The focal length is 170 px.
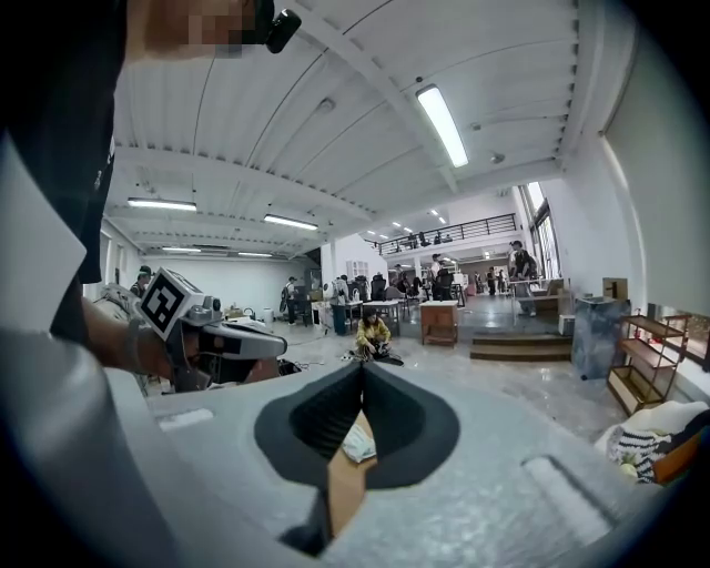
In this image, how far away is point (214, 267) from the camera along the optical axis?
4475 mm

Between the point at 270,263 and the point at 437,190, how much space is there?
17.815ft

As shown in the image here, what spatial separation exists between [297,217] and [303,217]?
0.453 feet

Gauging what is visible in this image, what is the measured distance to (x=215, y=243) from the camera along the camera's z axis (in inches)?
159.64

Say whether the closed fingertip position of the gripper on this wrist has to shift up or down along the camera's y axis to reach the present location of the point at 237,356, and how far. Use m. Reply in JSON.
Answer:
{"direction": "down", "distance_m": 0.036}

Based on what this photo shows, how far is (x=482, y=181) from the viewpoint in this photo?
2310 mm

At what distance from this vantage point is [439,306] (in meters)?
2.731

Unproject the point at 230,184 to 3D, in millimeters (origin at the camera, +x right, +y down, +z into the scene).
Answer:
(-2047, -1498, 2083)

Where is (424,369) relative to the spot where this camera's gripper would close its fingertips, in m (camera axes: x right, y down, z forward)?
(0.899, 1.191, 1.932)

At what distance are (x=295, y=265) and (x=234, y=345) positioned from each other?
611.6cm

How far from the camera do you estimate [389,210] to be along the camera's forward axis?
3626 mm

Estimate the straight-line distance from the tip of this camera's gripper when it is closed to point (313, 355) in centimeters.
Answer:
318.3

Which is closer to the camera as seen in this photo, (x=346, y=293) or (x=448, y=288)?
(x=448, y=288)

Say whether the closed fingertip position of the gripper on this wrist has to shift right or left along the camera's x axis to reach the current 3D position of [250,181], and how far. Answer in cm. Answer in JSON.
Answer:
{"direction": "left", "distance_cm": 150.1}

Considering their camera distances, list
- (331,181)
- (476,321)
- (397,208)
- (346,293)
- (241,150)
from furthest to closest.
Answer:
1. (346,293)
2. (397,208)
3. (476,321)
4. (331,181)
5. (241,150)

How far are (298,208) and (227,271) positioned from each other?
11.673 feet

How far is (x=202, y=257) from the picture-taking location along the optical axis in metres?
4.257

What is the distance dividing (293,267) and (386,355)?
15.208 ft

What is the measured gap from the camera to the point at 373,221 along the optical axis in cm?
390.4

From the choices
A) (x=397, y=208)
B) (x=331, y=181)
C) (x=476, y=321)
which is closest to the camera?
(x=331, y=181)

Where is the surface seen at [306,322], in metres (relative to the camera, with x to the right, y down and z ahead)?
(-1.730, 1.452, 5.351)

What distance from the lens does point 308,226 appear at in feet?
11.261

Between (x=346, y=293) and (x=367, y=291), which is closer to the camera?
(x=346, y=293)

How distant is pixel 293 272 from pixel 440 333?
4.994 m

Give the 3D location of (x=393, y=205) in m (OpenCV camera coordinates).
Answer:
(0.772, -1.635, 3.552)

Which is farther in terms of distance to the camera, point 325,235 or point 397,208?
point 325,235

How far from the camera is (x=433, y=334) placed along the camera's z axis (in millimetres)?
3007
